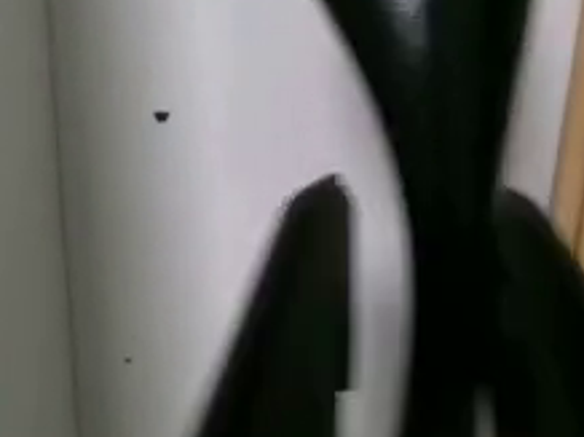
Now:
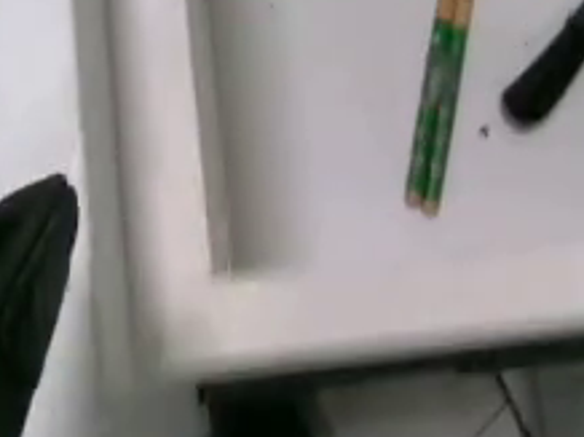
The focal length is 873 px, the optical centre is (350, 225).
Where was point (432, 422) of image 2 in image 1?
out of view
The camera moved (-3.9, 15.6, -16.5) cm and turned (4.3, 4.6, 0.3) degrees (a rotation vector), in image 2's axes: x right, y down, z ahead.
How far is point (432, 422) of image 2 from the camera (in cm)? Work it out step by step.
Same point in image 1: out of view, so can't triangulate
Depth ≈ 46.4 cm
